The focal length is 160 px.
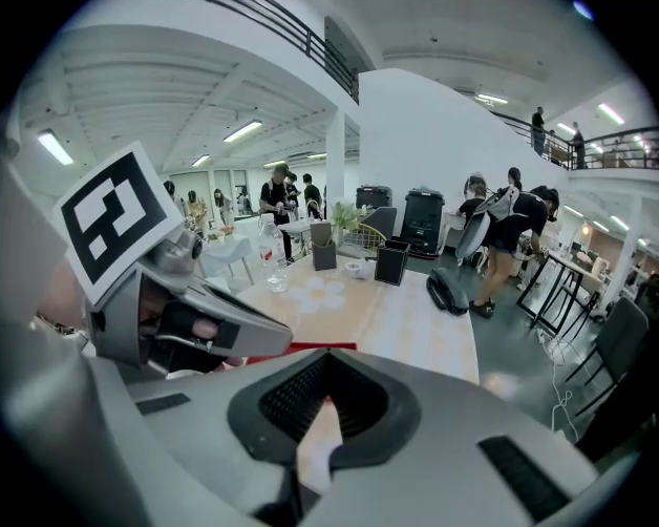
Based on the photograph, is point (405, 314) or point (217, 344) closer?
point (217, 344)

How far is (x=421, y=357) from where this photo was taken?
0.245 meters

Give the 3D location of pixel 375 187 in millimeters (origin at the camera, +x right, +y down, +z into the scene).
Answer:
(691, -1164, 2233)

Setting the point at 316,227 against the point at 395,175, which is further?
the point at 395,175

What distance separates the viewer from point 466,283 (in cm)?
164.8

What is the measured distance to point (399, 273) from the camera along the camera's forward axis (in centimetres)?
44.9

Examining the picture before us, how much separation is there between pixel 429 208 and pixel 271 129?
350.1 cm

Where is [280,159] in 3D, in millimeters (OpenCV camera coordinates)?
(-1460, -3124, 4157)

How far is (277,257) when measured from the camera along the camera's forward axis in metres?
0.412

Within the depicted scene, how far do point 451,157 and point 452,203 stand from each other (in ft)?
2.569

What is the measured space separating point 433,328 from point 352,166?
4238 millimetres

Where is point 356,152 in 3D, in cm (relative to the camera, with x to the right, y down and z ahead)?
(66.1, -278.9, 349.8)

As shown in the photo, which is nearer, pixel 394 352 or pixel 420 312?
pixel 394 352

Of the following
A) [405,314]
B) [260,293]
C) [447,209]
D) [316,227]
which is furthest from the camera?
[447,209]

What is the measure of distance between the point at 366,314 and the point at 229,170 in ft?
19.146

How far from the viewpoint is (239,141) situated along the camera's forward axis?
2977mm

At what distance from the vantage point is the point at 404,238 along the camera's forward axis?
235.8 centimetres

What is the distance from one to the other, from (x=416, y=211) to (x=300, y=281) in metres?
2.314

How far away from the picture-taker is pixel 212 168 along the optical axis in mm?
3800

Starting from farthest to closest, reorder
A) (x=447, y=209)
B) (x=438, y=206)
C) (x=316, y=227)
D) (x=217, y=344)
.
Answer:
(x=447, y=209) > (x=438, y=206) > (x=316, y=227) > (x=217, y=344)

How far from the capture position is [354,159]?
3578mm

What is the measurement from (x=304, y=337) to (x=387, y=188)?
102.00 inches

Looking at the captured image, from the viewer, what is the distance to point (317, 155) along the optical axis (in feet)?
12.374
